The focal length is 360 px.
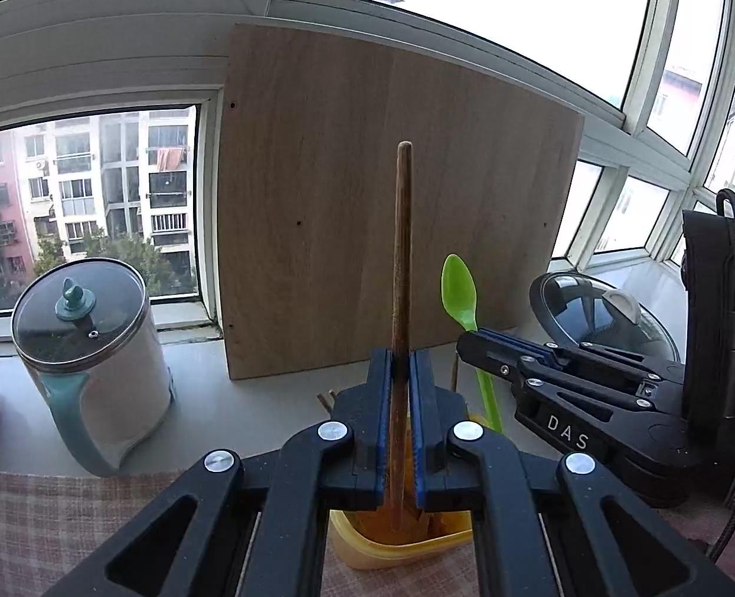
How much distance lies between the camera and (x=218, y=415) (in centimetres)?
39.7

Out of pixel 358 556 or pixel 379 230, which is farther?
pixel 379 230

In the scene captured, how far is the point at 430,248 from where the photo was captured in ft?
1.556

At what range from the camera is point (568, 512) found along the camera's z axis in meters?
0.057

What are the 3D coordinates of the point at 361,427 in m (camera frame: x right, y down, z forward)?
(-0.002, 0.032, 0.085)

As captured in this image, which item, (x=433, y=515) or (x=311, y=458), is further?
(x=433, y=515)

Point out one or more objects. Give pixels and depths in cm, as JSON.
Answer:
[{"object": "wooden stick", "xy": [401, 273], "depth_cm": 13.4}]

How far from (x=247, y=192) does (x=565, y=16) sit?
26.16 inches

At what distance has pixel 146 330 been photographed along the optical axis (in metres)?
0.312

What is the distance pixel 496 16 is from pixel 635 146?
0.518 m

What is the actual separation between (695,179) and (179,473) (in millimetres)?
1767

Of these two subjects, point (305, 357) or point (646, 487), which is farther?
point (305, 357)

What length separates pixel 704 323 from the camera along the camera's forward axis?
81 millimetres

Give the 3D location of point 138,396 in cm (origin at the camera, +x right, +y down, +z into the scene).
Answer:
(-23.4, 10.3, 30.7)

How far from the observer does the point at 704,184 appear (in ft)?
3.163

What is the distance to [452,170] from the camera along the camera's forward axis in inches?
16.86

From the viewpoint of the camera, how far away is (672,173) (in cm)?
85.1

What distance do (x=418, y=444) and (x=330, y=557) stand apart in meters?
0.307
